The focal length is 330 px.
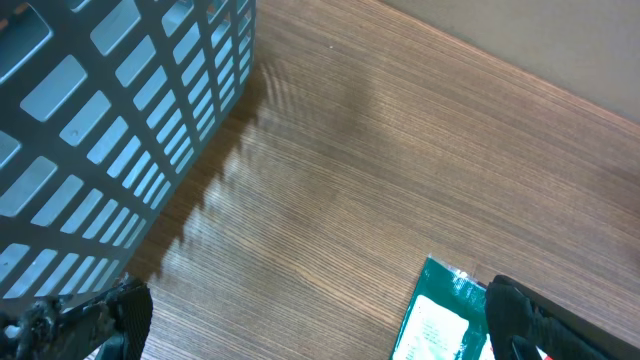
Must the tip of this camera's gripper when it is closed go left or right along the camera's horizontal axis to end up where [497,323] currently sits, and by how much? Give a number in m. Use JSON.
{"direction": "right", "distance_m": 0.048}

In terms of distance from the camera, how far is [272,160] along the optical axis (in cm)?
35.3

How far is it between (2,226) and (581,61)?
557mm

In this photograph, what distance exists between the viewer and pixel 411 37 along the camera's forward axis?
439 millimetres

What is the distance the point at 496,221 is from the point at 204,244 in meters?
0.311

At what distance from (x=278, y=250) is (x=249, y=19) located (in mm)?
210

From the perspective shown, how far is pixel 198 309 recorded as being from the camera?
29.4cm

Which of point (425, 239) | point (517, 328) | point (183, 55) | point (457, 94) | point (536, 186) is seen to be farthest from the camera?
point (457, 94)

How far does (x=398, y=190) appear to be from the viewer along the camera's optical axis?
35.8 cm

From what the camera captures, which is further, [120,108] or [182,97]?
[182,97]

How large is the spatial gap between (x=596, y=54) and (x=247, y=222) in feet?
1.495

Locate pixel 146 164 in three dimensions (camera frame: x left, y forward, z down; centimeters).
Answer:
(11.9, 21.9, -1.1)

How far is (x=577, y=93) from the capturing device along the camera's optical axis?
1.435ft

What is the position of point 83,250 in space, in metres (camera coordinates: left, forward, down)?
(0.144, 0.194, 0.042)

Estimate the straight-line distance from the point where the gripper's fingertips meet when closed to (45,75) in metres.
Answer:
0.125

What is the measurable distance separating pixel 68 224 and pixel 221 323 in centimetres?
16.9

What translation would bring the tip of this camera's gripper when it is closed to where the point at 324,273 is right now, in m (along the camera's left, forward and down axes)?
(-0.004, 0.223, 0.057)

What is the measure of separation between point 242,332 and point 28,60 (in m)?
0.257

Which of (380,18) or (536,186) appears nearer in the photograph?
(536,186)

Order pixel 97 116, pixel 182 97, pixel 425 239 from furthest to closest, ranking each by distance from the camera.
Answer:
pixel 425 239
pixel 182 97
pixel 97 116

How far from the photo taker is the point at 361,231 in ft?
1.106

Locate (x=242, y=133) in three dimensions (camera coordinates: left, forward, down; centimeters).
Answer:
(8.7, 36.0, -5.3)

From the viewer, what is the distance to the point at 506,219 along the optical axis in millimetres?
361

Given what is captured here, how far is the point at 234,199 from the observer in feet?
1.093

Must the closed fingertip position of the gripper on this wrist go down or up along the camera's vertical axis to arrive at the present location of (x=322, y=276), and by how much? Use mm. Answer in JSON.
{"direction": "down", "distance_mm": 59}

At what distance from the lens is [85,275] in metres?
0.212

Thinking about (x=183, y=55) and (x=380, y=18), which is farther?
(x=380, y=18)
